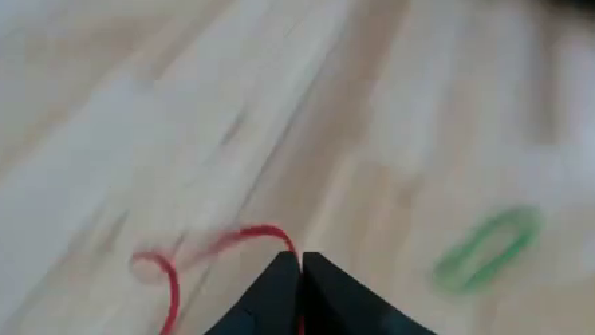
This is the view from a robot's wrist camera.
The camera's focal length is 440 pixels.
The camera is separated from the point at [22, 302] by 0.15 meters.
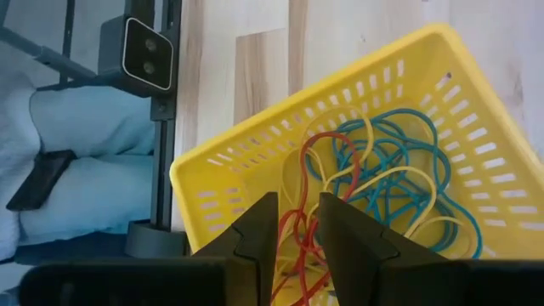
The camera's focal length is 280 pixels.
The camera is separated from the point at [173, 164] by 0.15 meters.
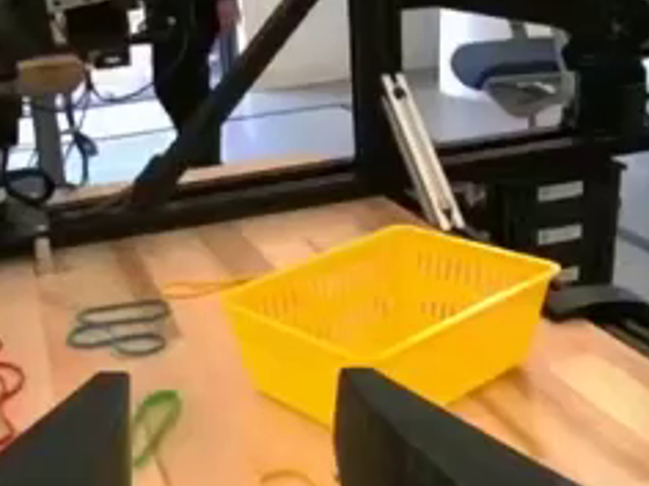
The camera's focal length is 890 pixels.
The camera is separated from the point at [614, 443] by 0.45 meters.
